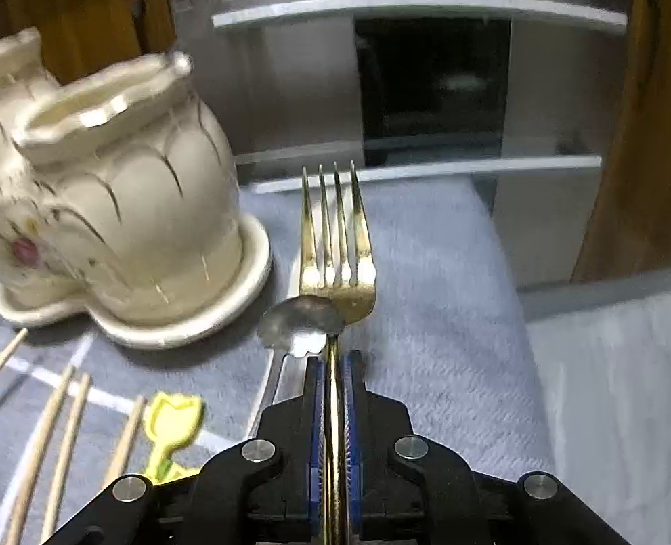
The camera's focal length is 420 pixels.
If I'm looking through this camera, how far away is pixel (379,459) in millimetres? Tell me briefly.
Pixel (379,459) lies at roughly 78 millimetres from the camera.
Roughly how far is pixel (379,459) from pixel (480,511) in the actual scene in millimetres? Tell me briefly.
Pixel (379,459) and pixel (480,511) sit about 24 millimetres from each other.
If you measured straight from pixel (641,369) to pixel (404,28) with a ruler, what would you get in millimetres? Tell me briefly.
Pixel (641,369) and pixel (404,28) sit about 777 millimetres from each other.
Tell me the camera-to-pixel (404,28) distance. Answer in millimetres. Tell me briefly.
The camera sees pixel (404,28) at a depth of 412 millimetres.
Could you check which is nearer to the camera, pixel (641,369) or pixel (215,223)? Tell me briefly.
From the camera's viewpoint, the closer of pixel (641,369) and pixel (215,223) is pixel (215,223).
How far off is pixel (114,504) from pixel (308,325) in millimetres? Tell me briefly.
The actual distance between pixel (308,325) and pixel (114,504) is close to 90 millimetres.
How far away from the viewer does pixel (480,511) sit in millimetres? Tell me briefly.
Pixel (480,511) sits 62 millimetres from the camera.
